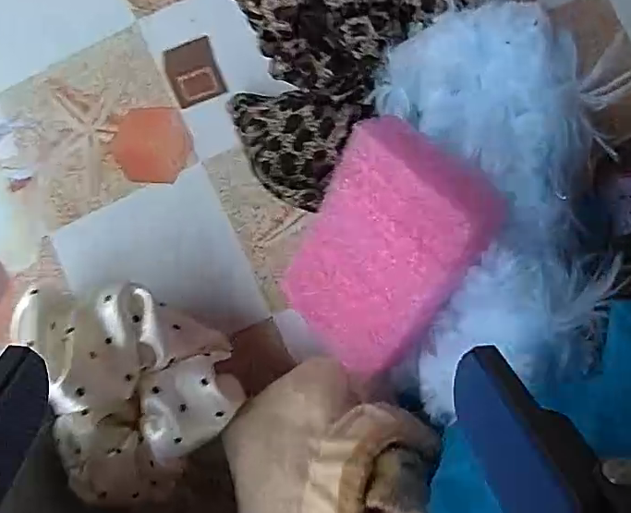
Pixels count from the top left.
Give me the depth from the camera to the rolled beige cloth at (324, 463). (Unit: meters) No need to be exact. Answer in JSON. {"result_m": 0.15}
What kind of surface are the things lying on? They are on a surface with a checked pattern of white squares and sandy squares printed with starfish and shells.
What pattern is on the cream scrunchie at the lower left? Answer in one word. Dotted
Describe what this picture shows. A gripper's two jaws reach towards a pink sponge, a fluffy light blue item, a leopard-print fabric item, a cream scrunchie and a beige cloth item on a patterned surface.
